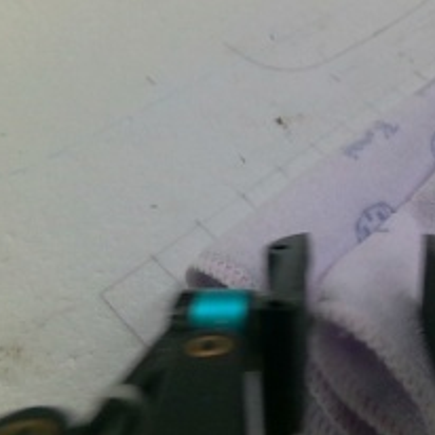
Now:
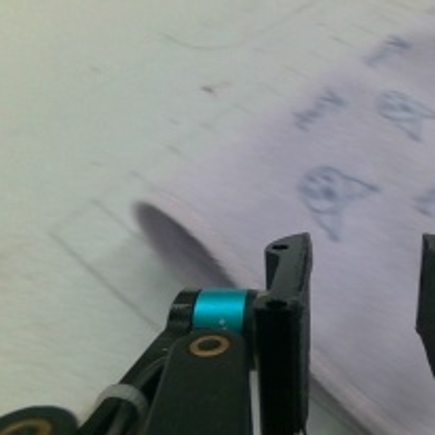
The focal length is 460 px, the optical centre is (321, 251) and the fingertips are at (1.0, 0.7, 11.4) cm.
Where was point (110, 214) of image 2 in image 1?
[171, 276]
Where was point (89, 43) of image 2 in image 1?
[143, 45]
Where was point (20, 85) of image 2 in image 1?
[61, 91]
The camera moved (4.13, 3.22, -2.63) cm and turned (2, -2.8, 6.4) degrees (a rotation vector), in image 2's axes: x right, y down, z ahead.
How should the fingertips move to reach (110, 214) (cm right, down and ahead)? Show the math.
Same point in image 1: (171, 276)
Lens distortion: small
With the camera's turn undone = (171, 276) rotated by (-2, 2.8, -6.4) degrees = (200, 307)
Shift in y = 307 - 214 = 93 px
Pixels from centre = 307 - 251 = 56 px
Depth = (focal length * move down - pixels from centre * move ahead) / shift = (460 * 3.22 - 56 * (-2.63)) / 93 = (1481.2 - (-147.28)) / 93 = 1628.48 / 93 = 17.5 cm
Right of the camera = (x - centre x) * depth / focal length = (110 - 321) * 17.5 / 460 = -8.0 cm
Down from the camera = (y - centre y) * depth / focal length = (214 - 251) * 17.5 / 460 = -1.4 cm
From the fingertips = (right, down, depth) - fingertips = (-8.0, -1.4, 17.5) - (1.0, 0.7, 11.4) = (-9.0, -2.1, 6.1) cm
Between the fingers? no
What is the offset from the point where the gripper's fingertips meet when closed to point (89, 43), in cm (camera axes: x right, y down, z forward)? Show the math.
Same point in image 1: (143, 45)
Lens distortion: small
With the camera's turn undone = (143, 45) rotated by (-2, 2.8, -6.4) degrees = (151, 87)
Shift in x = 151 - 89 = 62 px
Pixels from centre = 151 - 321 = -170 px
Depth = (focal length * move right - pixels from centre * move ahead) / shift = (460 * 4.13 - (-170) * (-2.63)) / 62 = (1899.8 - 447.1) / 62 = 1452.7 / 62 = 23.4 cm
Right of the camera: about -11.9 cm
Down from the camera: about -10.7 cm
From the fingertips = (right, down, depth) - fingertips = (-11.9, -10.7, 23.4) - (1.0, 0.7, 11.4) = (-12.9, -11.4, 12.0) cm
Between the fingers? no
